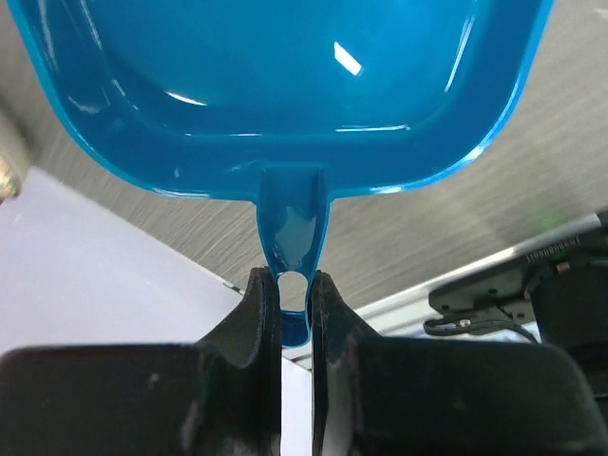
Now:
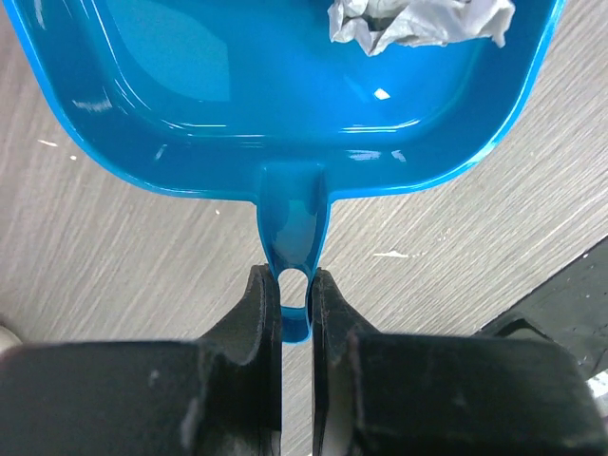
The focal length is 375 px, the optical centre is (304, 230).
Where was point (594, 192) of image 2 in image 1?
out of view
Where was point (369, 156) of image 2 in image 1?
moved
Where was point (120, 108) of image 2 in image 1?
moved
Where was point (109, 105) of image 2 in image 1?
moved
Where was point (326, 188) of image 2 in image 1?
moved
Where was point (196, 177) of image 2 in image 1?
moved
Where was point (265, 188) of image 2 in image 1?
moved
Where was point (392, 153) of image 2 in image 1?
moved
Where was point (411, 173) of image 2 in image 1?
moved
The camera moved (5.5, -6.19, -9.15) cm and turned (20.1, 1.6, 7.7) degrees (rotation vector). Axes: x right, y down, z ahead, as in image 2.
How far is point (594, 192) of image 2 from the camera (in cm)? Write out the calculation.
Same point in image 1: out of view, so can't triangulate
Depth ≈ 23.0 cm
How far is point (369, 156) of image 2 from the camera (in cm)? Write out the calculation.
Same point in image 1: it moved, so can't triangulate
Depth ≈ 11.1 cm
